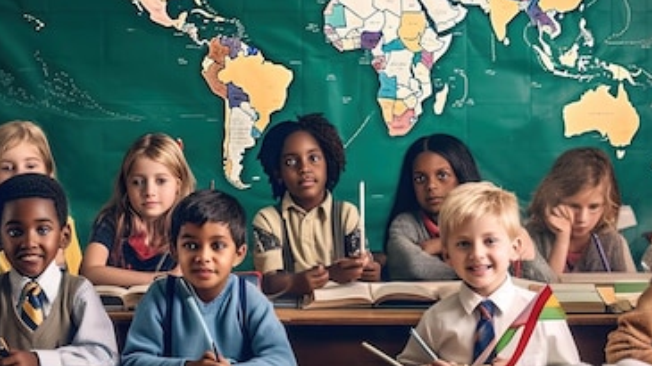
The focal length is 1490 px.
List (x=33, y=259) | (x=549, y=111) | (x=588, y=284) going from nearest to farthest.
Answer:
(x=33, y=259), (x=588, y=284), (x=549, y=111)

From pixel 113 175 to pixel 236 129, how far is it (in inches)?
20.7

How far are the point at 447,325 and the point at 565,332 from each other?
26 centimetres

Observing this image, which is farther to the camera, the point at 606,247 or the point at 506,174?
the point at 506,174

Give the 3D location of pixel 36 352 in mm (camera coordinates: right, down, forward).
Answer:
(-628, 368, 3220)

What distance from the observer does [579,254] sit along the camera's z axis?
4.59m

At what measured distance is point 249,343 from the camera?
333 centimetres

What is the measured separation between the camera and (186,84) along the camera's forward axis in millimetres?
5854

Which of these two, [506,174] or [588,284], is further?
[506,174]

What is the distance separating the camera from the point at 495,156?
5833mm

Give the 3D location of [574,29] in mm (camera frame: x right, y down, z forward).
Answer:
(968, -599, 5807)

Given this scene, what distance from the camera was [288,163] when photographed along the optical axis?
468 centimetres

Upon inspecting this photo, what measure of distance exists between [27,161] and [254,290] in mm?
1282

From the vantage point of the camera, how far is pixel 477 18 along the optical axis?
5817 millimetres

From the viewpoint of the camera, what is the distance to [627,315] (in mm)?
3478

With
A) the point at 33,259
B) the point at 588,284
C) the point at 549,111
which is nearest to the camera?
the point at 33,259

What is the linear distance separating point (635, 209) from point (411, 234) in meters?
1.63

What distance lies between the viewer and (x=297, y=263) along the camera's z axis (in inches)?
185

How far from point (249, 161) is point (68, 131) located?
0.72 metres

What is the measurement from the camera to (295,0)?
5828 millimetres

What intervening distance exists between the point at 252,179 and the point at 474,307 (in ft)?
8.71

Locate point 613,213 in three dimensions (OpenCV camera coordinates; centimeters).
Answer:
(96, 10, 495)

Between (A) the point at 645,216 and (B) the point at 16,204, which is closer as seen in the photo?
(B) the point at 16,204
